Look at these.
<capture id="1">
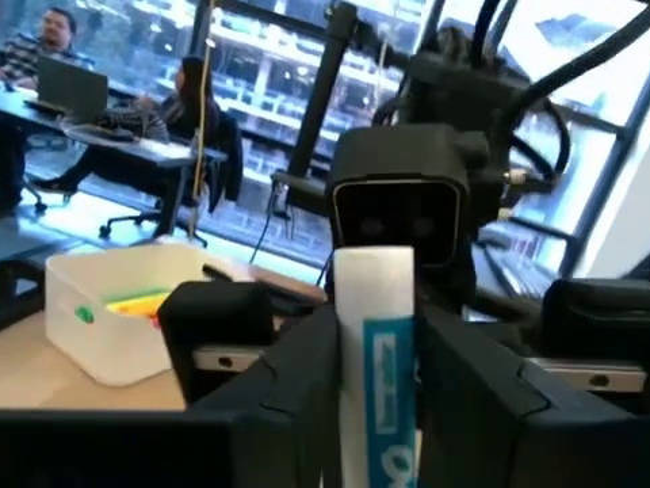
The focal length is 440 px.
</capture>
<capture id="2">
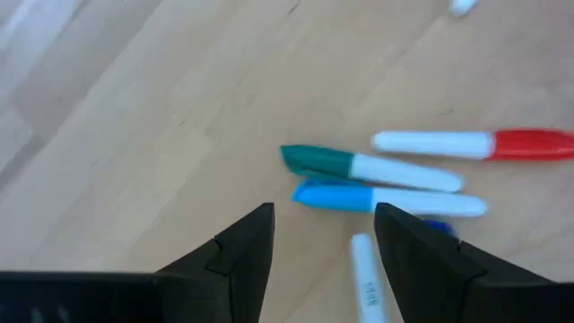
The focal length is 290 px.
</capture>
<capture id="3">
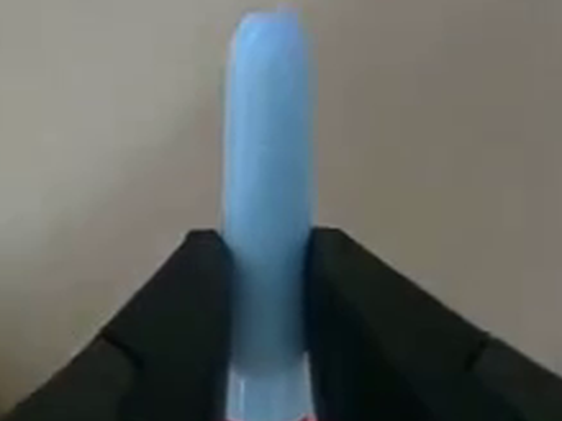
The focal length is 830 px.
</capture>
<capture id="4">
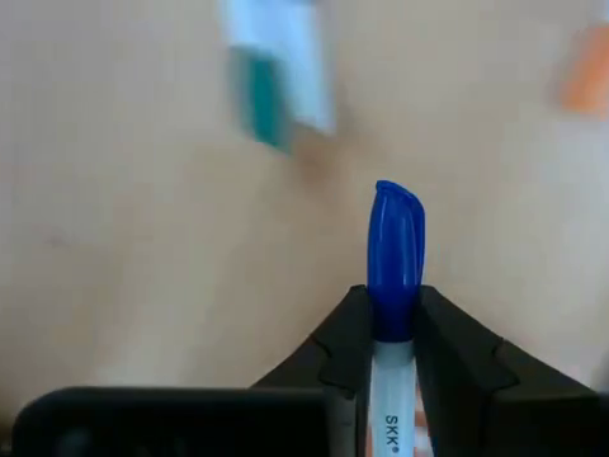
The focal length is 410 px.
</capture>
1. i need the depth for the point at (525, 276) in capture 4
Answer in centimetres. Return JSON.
{"result_cm": 21}
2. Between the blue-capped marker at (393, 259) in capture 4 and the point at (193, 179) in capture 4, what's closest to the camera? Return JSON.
{"result": "blue-capped marker at (393, 259) in capture 4"}
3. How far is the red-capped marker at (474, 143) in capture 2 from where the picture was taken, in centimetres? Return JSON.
{"result_cm": 13}
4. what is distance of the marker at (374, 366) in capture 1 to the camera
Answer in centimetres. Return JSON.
{"result_cm": 10}
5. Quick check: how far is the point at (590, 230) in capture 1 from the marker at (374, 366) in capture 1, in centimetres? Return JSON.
{"result_cm": 340}
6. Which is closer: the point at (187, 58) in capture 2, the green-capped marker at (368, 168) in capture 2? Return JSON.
{"result": "green-capped marker at (368, 168) in capture 2"}
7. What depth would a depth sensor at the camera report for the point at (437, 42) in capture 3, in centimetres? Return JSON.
{"result_cm": 18}
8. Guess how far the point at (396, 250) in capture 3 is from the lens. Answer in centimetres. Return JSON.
{"result_cm": 20}
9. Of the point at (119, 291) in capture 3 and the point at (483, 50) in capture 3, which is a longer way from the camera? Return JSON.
{"result": "point at (119, 291) in capture 3"}
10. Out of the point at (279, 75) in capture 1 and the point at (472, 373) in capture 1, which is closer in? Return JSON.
{"result": "point at (472, 373) in capture 1"}
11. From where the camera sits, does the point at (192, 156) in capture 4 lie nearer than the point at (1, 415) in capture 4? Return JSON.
{"result": true}
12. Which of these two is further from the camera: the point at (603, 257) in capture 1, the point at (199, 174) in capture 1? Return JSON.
{"result": "point at (603, 257) in capture 1"}
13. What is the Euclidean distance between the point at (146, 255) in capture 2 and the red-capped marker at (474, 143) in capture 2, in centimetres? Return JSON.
{"result_cm": 18}
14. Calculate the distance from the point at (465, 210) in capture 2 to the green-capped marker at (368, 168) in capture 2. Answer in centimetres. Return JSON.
{"result_cm": 5}
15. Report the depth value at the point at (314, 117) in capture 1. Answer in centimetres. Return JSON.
{"result_cm": 102}
